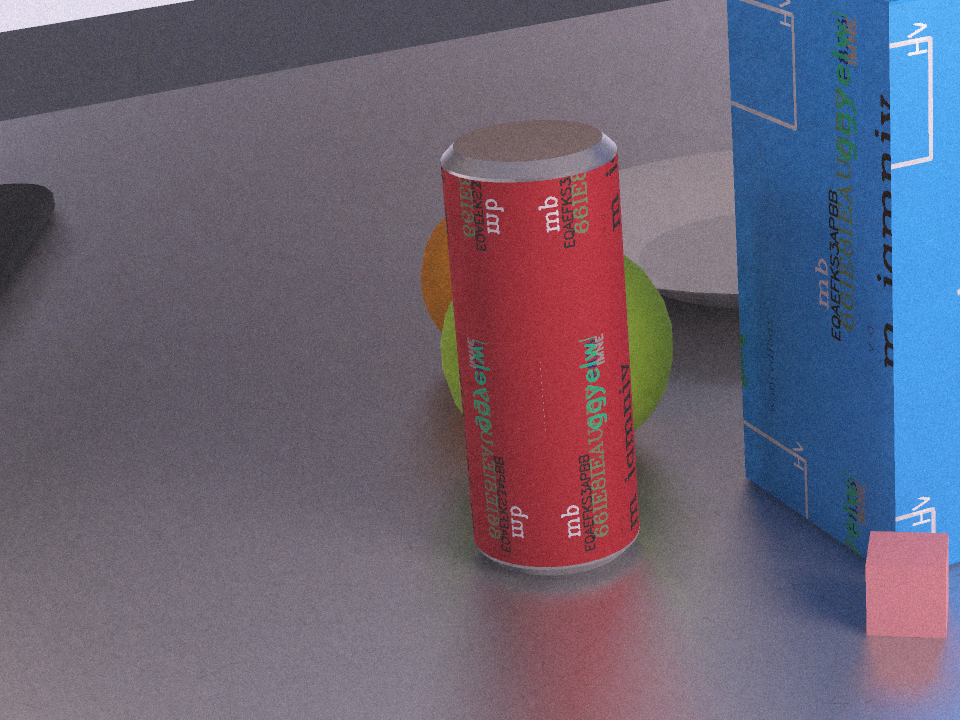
Of the can near column 542, row 343 and the spot at pixel column 48, row 213, the camera is farther from the spot at pixel column 48, row 213.
Of the spot at pixel column 724, row 310 and the block near column 907, row 584, the camera is farther from the spot at pixel column 724, row 310.
In the real scene, the block near column 907, row 584 and the can near column 542, row 343 are separated by 12.7 cm, point to point.
The estimated distance from the spot at pixel column 442, row 255 to the spot at pixel column 874, row 600 is 26.3 cm.
